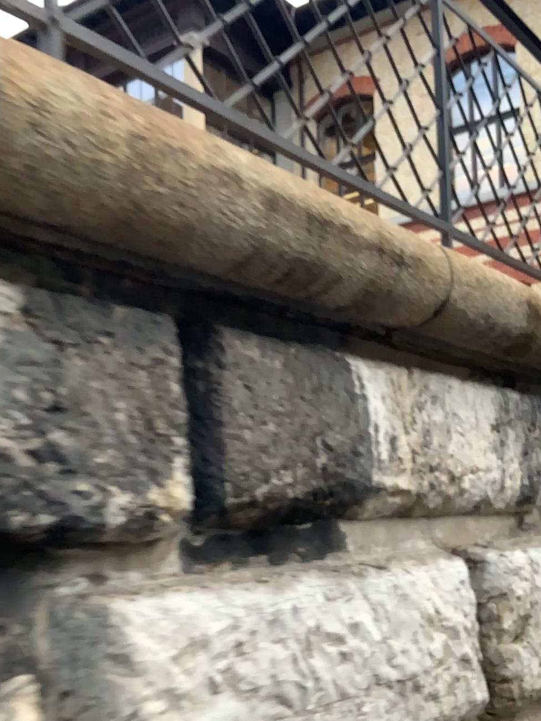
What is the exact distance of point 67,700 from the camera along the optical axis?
3.49ft

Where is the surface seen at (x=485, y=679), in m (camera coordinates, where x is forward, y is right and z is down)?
(2.00, 0.49, 0.73)

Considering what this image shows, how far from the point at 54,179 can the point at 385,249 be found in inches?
29.4

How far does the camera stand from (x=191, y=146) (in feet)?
3.95

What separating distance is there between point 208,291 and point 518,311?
98cm

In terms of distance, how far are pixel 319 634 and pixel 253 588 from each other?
15 centimetres

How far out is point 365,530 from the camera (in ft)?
5.89

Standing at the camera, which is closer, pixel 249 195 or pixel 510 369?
pixel 249 195

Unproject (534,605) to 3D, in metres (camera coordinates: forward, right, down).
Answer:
(2.14, 0.64, 0.60)

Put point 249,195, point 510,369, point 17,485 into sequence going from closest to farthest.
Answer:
1. point 17,485
2. point 249,195
3. point 510,369

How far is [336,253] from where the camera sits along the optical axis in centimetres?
152

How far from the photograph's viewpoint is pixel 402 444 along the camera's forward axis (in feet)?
6.11

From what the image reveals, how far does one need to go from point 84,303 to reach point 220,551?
1.56 feet

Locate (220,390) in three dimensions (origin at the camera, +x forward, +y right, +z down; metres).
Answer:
(1.41, -0.08, 0.05)

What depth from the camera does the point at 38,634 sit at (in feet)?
3.48

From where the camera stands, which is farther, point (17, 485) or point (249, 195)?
point (249, 195)

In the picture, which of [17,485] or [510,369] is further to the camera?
[510,369]

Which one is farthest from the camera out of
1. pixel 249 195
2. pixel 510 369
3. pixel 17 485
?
pixel 510 369

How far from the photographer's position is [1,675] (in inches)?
38.6

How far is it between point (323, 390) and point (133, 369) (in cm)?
48

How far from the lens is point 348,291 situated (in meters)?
1.63

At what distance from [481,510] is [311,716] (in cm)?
100

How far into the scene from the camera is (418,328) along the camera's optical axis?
192 centimetres
